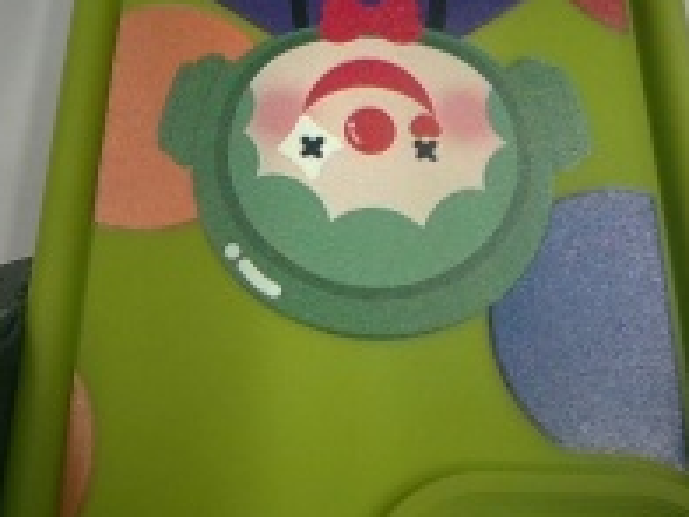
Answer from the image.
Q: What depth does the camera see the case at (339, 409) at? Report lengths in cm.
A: About 7.1 cm.
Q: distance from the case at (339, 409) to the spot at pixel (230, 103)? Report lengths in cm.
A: About 3.4 cm.
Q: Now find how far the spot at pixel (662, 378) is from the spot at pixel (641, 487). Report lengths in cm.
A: About 1.1 cm.
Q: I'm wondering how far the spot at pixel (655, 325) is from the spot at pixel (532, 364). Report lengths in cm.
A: About 1.3 cm.
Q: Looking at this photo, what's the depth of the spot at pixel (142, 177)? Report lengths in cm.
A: About 7.8 cm.
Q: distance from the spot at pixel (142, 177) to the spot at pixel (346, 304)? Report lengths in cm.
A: About 2.5 cm.
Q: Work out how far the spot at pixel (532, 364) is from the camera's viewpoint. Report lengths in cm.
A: About 7.4 cm.
